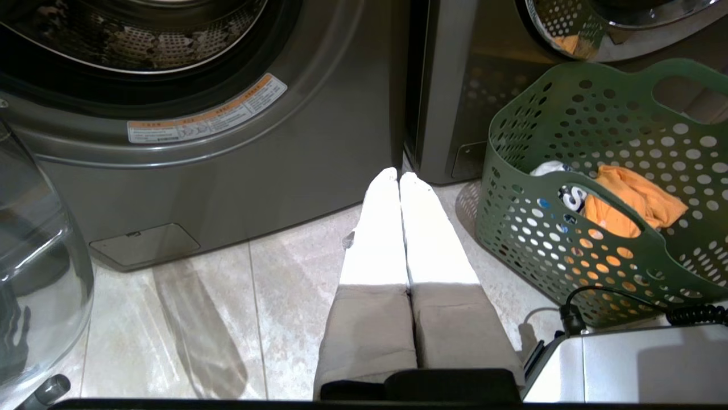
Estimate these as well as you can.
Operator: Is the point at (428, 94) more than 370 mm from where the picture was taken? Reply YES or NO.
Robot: YES
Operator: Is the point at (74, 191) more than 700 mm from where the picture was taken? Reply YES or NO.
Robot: NO
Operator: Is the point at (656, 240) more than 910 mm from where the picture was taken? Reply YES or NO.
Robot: NO
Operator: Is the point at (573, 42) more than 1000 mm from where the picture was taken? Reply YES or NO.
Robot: NO
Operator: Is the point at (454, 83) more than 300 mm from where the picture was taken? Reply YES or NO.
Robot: YES
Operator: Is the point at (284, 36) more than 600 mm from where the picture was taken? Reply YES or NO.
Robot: NO
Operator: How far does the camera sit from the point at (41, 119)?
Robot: About 454 mm
